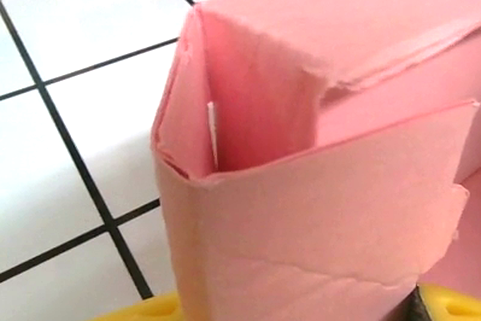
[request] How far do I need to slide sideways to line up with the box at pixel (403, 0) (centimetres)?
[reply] Close to 1.5 cm right.
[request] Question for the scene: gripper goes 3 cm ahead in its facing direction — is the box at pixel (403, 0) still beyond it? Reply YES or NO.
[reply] NO
